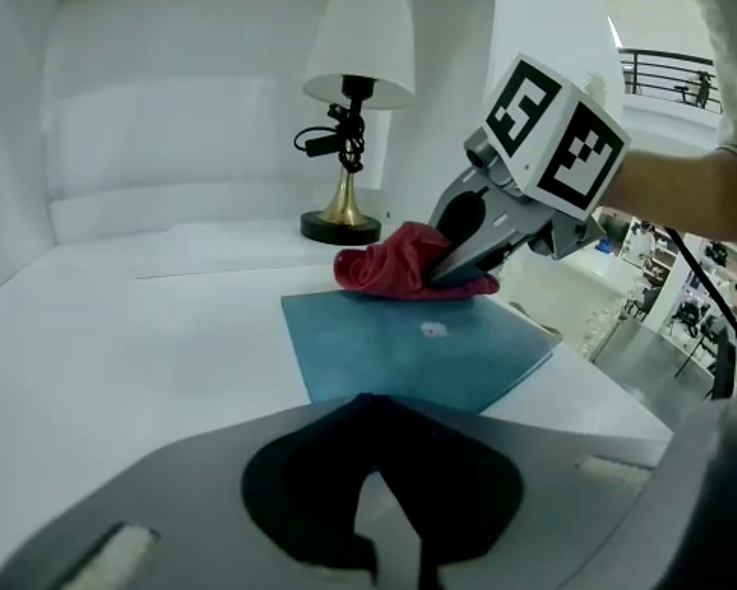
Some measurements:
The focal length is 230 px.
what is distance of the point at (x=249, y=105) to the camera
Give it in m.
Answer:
0.295 m
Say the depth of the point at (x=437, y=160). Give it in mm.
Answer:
316 mm
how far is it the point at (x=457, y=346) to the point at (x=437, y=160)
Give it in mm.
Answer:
296 mm
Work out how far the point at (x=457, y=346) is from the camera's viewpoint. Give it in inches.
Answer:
6.3 in
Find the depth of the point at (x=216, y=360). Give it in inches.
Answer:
4.7 in
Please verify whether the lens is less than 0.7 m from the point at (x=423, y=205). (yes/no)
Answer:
yes
